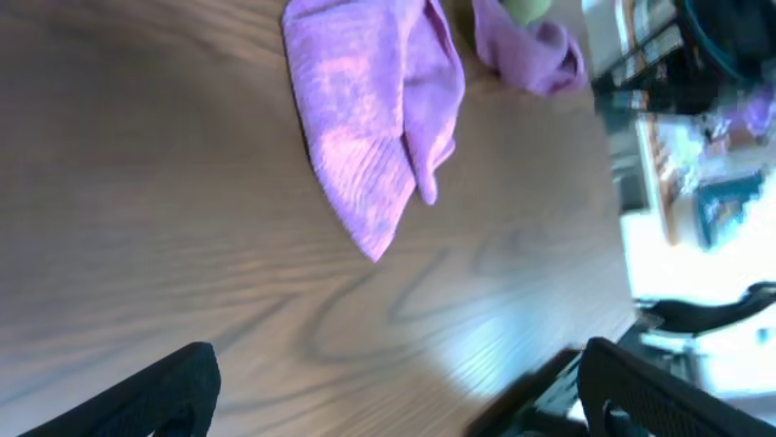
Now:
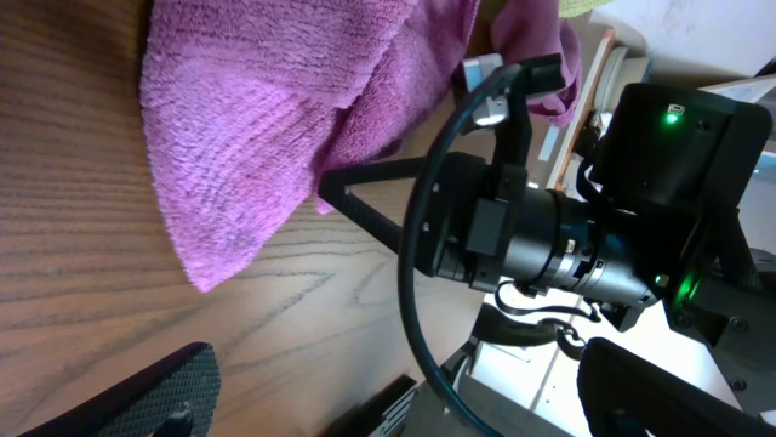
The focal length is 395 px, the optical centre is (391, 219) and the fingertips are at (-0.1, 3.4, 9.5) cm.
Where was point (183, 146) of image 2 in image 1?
[336, 183]
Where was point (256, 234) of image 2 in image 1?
[389, 222]
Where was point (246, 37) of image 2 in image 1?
[341, 122]
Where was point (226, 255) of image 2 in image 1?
[377, 235]
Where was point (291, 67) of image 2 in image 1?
[364, 125]
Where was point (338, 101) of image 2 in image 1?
[394, 132]
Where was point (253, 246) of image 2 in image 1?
[390, 229]
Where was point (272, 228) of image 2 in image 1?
[396, 217]
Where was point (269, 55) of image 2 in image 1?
[353, 124]
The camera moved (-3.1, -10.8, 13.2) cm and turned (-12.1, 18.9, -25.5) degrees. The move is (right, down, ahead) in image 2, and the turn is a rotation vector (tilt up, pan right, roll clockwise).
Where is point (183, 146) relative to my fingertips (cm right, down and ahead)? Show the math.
Same point in image 1: (336, 183)
Lens distortion: small
Corrected for the turn = (336, 183) rotated by (12.1, -18.9, 25.5) degrees = (234, 34)
Shift in y = 34 − 146 = -112 px
Pixels from centre = 34 − 219 = -185 px
Depth = (focal length × move down − pixels from centre × move ahead) ÷ shift = (395 × (-10.8) − (-185) × 13.2) ÷ (-112) = (-4266 − (-2442)) ÷ (-112) = -1824 ÷ (-112) = 16.3 cm
Right of the camera = (x − centre x) × depth ÷ focal length = (183 − 391) × 16.3 ÷ 395 = -8.6 cm
Down from the camera = (y − centre y) × depth ÷ focal length = (146 − 219) × 16.3 ÷ 395 = -3.0 cm
Offset = (right, down, depth) − fingertips = (-8.6, -3.0, 16.3) − (-0.1, 3.4, 9.5) = (-8.5, -6.4, 6.8) cm
Would the fingertips close on that exact spot? no
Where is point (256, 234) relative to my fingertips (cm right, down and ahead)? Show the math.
Same point in image 1: (389, 222)
Lens distortion: small
Corrected for the turn = (389, 222) rotated by (12.1, -18.9, 25.5) degrees = (274, 106)
Shift in y = 106 − 234 = -128 px
Pixels from centre = 106 − 219 = -113 px
Depth = (focal length × move down − pixels from centre × move ahead) ÷ shift = (395 × (-10.8) − (-113) × 13.2) ÷ (-128) = (-4266 − (-1491.6)) ÷ (-128) = -2774.4 ÷ (-128) = 21.7 cm
Right of the camera = (x − centre x) × depth ÷ focal length = (256 − 391) × 21.7 ÷ 395 = -7.4 cm
Down from the camera = (y − centre y) × depth ÷ focal length = (234 − 219) × 21.7 ÷ 395 = 0.8 cm
Offset = (right, down, depth) − fingertips = (-7.4, 0.8, 21.7) − (-0.1, 3.4, 9.5) = (-7.3, -2.6, 12.2) cm
Would the fingertips close on that exact spot? no
